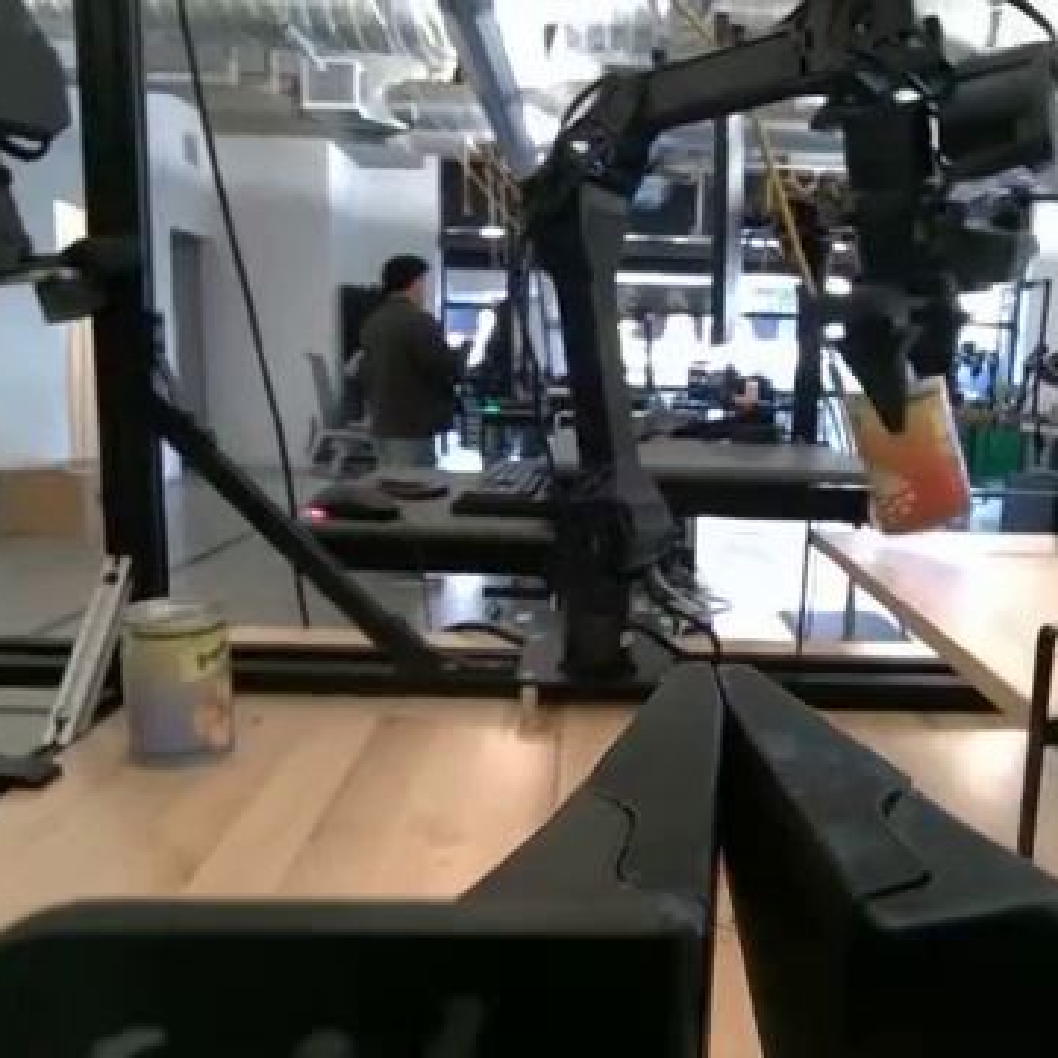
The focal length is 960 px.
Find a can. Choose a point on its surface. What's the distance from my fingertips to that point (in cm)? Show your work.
Where the fingertips would meet: pixel (730, 699), depth ~ 10.9 cm
Can: pixel (180, 689), depth ~ 60.8 cm
Forward = object depth - fingertip depth = 60.8 - 10.9 = 49.9 cm
Right of the fingertips ~ -30.2 cm
Down from the fingertips ~ 7.9 cm
Total distance = sqrt(forward**2 + right**2 + down**2) = sqrt(49.9**2 + (-30.2)**2 + 7.9**2) = 58.9 cm
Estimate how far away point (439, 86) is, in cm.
473.5
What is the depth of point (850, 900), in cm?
6.1
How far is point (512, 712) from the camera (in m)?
0.736
